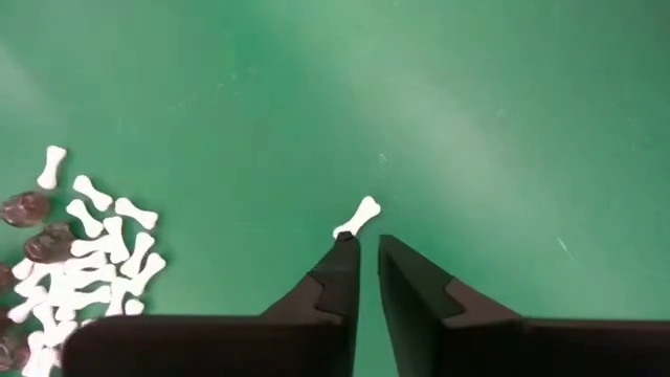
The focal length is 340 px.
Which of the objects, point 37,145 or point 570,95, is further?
point 37,145

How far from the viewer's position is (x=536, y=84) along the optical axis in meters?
0.16

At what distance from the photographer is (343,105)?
18.1 centimetres

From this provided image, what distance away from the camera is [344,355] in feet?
0.20

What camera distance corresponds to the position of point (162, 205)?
0.19 metres

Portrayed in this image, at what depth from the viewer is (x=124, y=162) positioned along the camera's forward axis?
0.649ft

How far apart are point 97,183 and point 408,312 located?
20.3 cm

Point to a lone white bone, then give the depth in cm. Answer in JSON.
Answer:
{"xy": [358, 217], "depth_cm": 17.2}

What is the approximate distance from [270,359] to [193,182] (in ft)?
0.58

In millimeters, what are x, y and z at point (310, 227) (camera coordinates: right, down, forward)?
(-13, 20, 177)

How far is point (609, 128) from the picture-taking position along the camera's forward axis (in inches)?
5.99

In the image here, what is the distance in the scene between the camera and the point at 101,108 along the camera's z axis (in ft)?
0.66

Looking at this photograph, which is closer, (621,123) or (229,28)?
(621,123)

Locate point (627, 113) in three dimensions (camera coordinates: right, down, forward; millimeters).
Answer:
(131, -34, 151)

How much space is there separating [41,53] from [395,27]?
0.22 m

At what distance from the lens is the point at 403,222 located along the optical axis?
167 mm

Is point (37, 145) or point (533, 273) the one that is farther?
point (37, 145)

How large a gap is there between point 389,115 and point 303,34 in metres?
0.07
